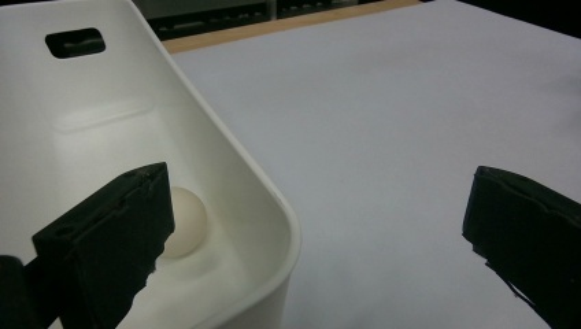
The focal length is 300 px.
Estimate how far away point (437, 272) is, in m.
0.181
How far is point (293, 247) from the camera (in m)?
0.084
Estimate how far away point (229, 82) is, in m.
0.333
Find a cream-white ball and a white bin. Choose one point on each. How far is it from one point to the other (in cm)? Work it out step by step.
Cream-white ball: at (191, 217), depth ~ 17.7 cm
White bin: at (106, 114), depth ~ 27.6 cm
Gap in the image plane ~ 13.8 cm
Depth gap = 27.6 - 17.7 = 9.9 cm
Straight-line distance = sqrt(gap in the image plane**2 + depth gap**2) = sqrt(13.8**2 + 9.9**2) = 17.0 cm
